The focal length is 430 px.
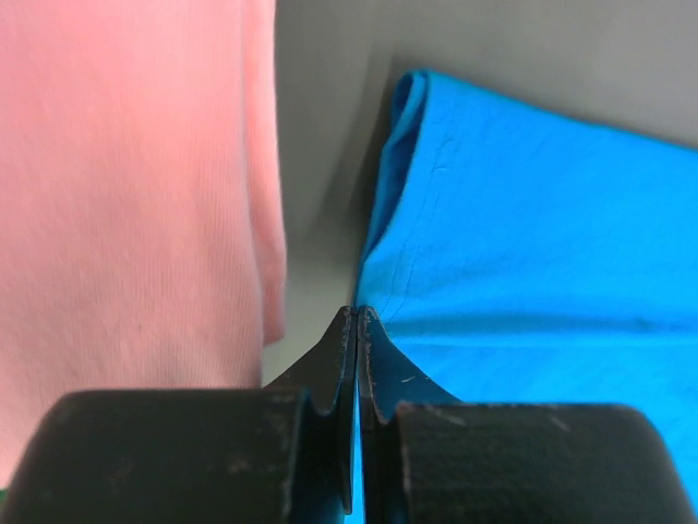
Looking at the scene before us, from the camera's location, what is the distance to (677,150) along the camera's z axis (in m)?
0.182

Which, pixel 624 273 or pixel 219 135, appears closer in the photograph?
pixel 219 135

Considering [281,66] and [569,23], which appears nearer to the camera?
[281,66]

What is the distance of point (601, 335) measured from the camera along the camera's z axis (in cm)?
21.7

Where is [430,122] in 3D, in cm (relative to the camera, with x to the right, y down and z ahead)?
(2.6, -4.8, 14.7)

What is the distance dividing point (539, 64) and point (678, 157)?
0.077 metres

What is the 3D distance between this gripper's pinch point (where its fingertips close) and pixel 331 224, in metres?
0.040

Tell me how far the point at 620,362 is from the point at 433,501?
10.03 inches

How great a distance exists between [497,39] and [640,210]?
10.0cm

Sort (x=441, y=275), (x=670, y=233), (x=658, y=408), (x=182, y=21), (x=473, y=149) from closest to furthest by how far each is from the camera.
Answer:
(x=182, y=21) < (x=473, y=149) < (x=441, y=275) < (x=670, y=233) < (x=658, y=408)

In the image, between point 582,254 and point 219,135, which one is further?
point 582,254

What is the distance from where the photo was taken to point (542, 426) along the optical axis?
3.2 centimetres

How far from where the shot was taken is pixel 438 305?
183 millimetres

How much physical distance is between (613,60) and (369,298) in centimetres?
14.3

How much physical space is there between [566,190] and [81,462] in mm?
184

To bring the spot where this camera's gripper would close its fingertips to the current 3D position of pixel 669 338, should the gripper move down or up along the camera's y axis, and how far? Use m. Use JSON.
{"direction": "down", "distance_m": 0.023}

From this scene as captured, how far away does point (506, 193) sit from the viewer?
168 mm

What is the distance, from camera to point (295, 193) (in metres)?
0.158

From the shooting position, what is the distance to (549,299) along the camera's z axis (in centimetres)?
19.9

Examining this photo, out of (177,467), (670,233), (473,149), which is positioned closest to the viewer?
(177,467)

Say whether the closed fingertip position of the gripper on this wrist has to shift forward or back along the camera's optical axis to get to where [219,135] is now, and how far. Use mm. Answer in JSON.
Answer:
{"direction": "back", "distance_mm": 34}

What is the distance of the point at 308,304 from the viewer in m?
0.178

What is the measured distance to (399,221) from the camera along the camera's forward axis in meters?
0.162

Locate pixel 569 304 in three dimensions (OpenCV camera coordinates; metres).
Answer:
(0.103, 0.020, 0.204)

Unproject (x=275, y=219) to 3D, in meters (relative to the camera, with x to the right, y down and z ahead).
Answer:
(-0.025, -0.013, 0.133)

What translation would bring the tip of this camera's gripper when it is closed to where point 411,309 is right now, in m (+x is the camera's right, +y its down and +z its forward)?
(0.023, 0.001, 0.030)

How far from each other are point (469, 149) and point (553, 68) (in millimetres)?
55
